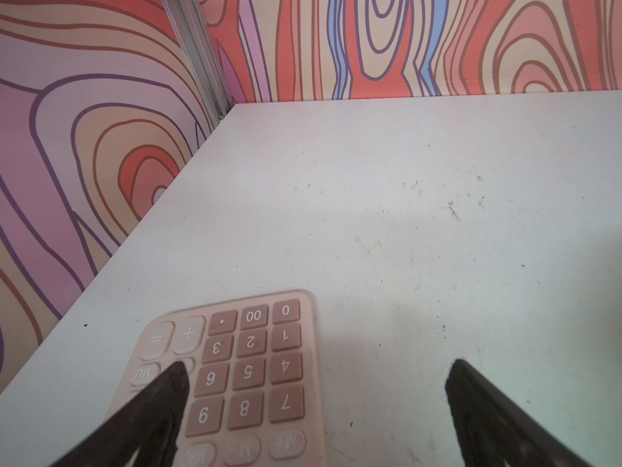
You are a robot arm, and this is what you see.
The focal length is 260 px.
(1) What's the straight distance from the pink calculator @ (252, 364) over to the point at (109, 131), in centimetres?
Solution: Around 31.1 cm, point to point.
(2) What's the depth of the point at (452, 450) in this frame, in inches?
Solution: About 5.2 in from the camera.
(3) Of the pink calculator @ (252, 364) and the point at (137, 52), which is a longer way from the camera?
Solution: The point at (137, 52) is further.
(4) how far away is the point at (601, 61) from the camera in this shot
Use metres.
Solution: It's roughly 0.319 m from the lens.
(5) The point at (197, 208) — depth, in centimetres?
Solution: 28.1 cm or so.
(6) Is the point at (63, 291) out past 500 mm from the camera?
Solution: no
